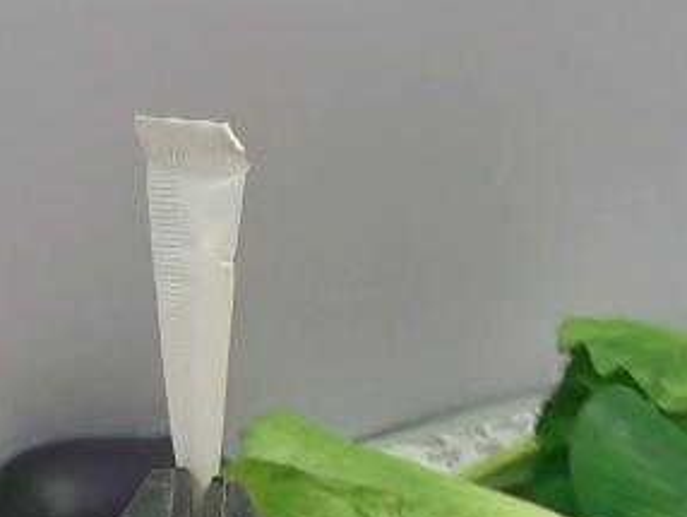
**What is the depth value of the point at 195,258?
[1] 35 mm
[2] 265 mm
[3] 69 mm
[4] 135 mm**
[4] 135 mm

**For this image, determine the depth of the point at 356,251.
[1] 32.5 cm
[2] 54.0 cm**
[2] 54.0 cm

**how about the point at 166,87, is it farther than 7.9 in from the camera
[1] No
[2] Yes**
[2] Yes

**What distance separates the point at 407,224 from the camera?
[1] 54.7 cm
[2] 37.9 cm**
[1] 54.7 cm

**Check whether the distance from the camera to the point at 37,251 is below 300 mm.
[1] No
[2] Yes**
[1] No

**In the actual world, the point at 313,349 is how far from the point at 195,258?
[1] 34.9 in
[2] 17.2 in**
[2] 17.2 in

